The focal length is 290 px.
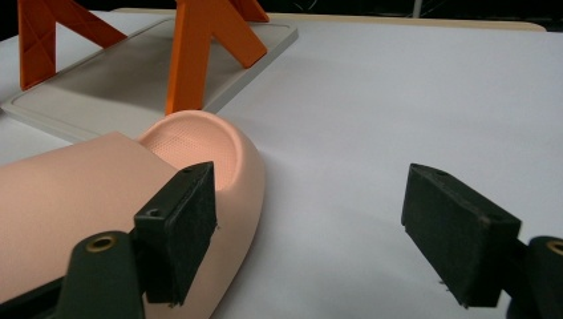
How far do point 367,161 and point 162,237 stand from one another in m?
0.153

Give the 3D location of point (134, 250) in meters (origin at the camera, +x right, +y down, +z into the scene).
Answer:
(-0.033, 0.021, 0.065)

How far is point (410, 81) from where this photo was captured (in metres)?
0.253

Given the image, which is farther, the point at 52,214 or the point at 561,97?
the point at 561,97

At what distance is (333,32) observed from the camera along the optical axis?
0.350 m

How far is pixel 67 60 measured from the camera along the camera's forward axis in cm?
41.0

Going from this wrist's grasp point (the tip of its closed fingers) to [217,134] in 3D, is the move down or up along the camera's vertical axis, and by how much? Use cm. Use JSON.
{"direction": "up", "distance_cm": 2.2}

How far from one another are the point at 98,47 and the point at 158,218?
0.479m

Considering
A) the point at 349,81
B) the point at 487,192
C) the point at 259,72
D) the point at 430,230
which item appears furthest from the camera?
the point at 259,72

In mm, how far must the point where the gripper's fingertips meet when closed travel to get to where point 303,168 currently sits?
84

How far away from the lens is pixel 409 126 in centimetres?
21.1

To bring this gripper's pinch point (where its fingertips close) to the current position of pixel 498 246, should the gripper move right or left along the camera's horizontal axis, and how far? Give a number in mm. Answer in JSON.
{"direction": "right", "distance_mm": 40}

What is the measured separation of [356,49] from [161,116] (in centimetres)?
21.0

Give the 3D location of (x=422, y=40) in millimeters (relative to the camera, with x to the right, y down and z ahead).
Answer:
(151, -126, 305)

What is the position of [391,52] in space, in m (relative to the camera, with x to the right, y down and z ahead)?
(0.113, -0.110, 0.296)

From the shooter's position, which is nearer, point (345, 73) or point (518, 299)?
point (518, 299)

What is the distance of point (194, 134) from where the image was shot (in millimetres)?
187

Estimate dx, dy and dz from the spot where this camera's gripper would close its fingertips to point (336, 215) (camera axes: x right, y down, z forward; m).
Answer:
(0.023, 0.026, 0.053)

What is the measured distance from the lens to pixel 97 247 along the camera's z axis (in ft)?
0.200

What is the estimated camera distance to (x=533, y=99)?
0.214 m

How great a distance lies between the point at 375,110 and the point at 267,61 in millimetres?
137

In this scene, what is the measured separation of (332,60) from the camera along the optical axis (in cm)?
30.1

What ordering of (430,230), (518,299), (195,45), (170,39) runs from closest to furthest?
1. (518,299)
2. (430,230)
3. (195,45)
4. (170,39)

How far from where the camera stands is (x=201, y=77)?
0.230 metres

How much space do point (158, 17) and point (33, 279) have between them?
0.519 m

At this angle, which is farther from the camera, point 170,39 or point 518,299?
point 170,39
